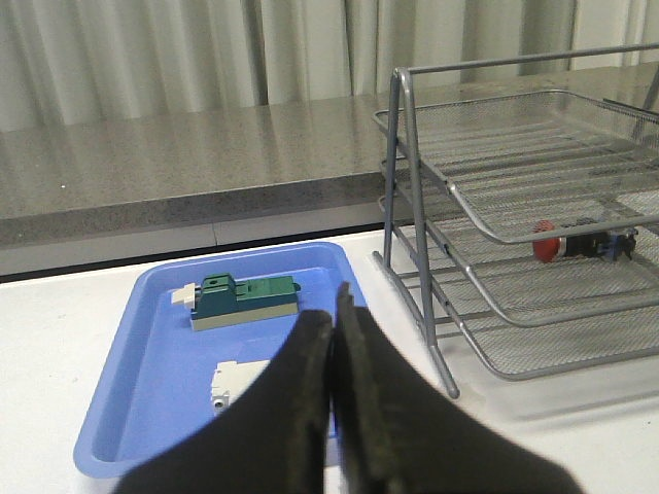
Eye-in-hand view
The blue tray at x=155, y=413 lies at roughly 45cm from the camera.
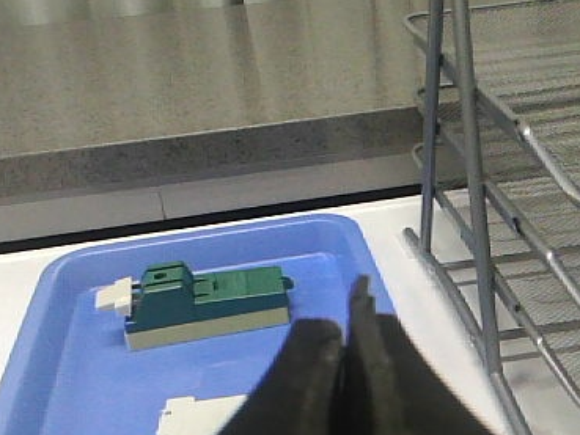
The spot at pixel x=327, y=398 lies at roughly 9cm from the camera.
